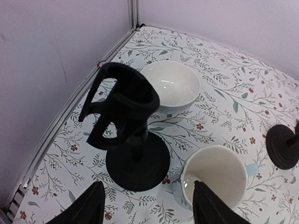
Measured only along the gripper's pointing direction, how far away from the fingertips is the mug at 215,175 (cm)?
That'd be 6 centimetres.

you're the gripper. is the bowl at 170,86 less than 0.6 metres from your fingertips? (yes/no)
yes

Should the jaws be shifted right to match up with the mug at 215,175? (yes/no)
yes

